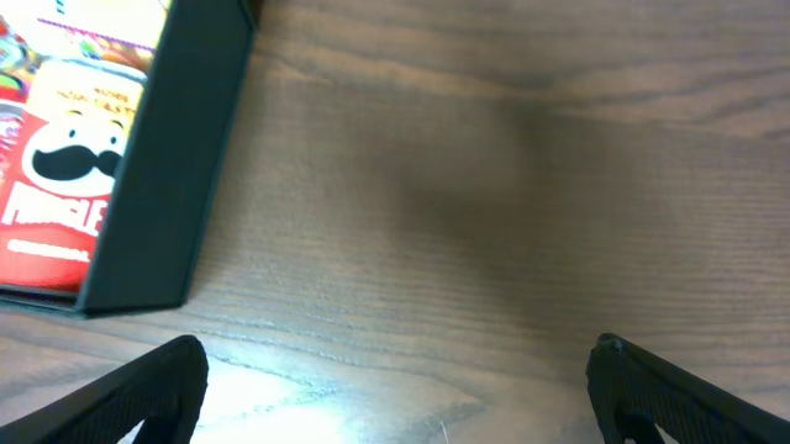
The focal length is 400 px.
Prompt: Sideways distance, fingertips to the box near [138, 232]? Report lengths in cm. Use signs: + is right.
Response: -11.2

Prompt: What's the approach-axis offset to the box from the fingertips? Report lengths in cm.
Response: 8.5

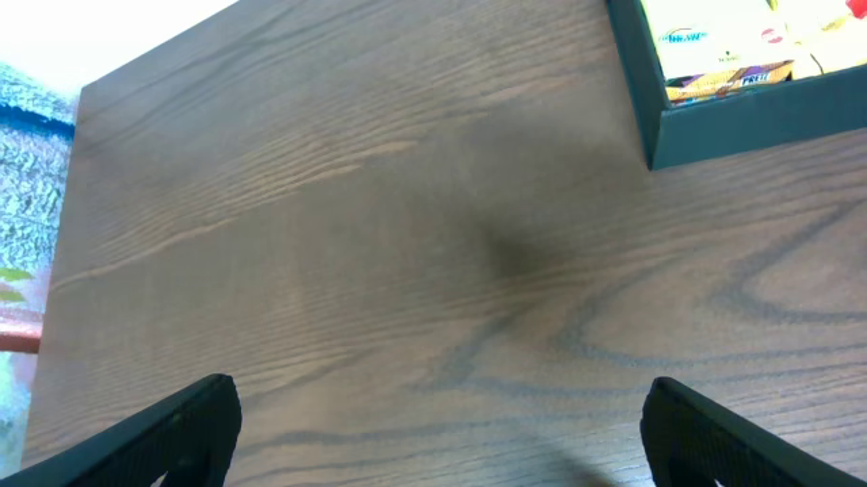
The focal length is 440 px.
Prompt: Sideways distance, fingertips to the box near [805, 108]? Report lengths in cm. Use signs: + is right.
Response: +23.4

Prompt: What's the approach-axis offset to the box near [805, 108] from the fingertips? Report lengths in cm.
Response: 21.7

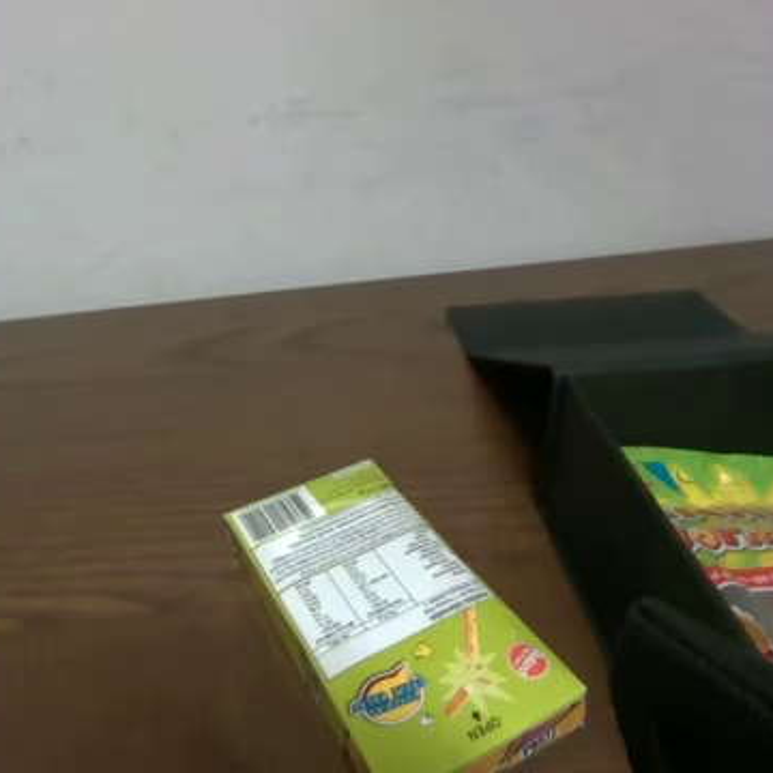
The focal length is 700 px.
Prompt: Sideways distance, fingertips to the box near [445, 690]? Report lengths in cm. Positive means right.
Response: +5.5

Prompt: What's the approach-axis offset to the box near [445, 690] from the fingertips? Report lengths in cm.
Response: 10.0

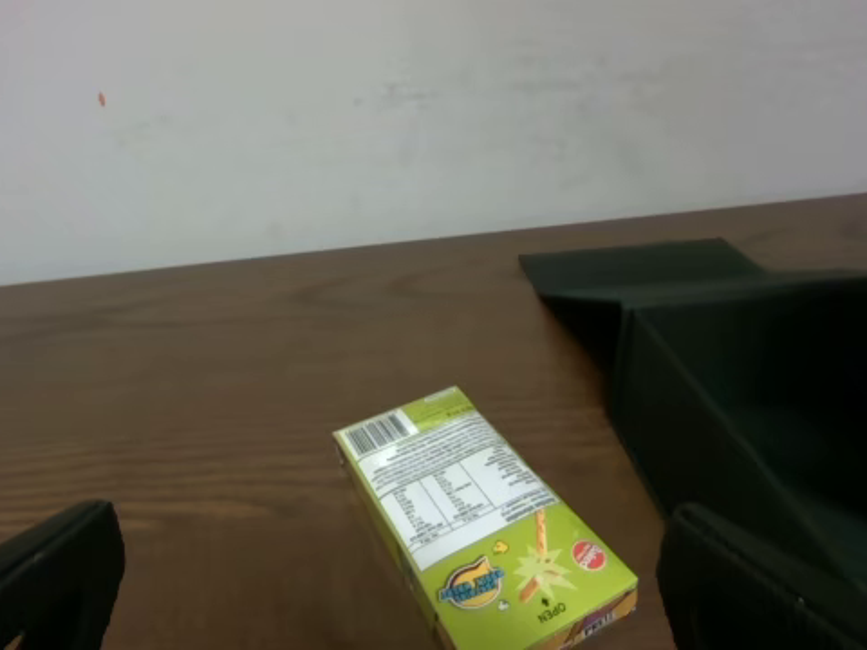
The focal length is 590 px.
Prompt: Sideways distance, fingertips to the box near [519, 584]? Report lengths in cm. Use signs: + is right.
Response: +5.5

Prompt: What's the approach-axis offset to the box near [519, 584] from the fingertips? Report lengths in cm.
Response: 9.8

